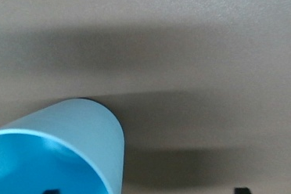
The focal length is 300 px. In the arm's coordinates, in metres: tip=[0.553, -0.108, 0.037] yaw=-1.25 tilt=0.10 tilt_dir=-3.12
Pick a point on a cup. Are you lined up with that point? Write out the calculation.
Cup: at (69, 141)
Going straight down, the gripper lands at: (154, 157)
Error right in the image ≈ -0.030 m
Error up in the image ≈ 0.042 m
Image right, in the arm's axes = (cos(yaw), sin(yaw)) = (cos(-1.25), sin(-1.25)) = (0.315, -0.949)
Image up, in the arm's axes = (-sin(yaw), cos(yaw)) = (0.949, 0.315)
Move = error right × image right + error up × image up = -0.030 × (0.315, -0.949) + 0.042 × (0.949, 0.315) = (0.030, 0.042) m
Goal = tip + move = (0.553, -0.108) + (0.030, 0.042) = (0.583, -0.066) m
Length of the move = √(0.030² + 0.042²) = 0.052 m
Lined up (within 0.02 m)? 0.052 ≥ 0.02, so no
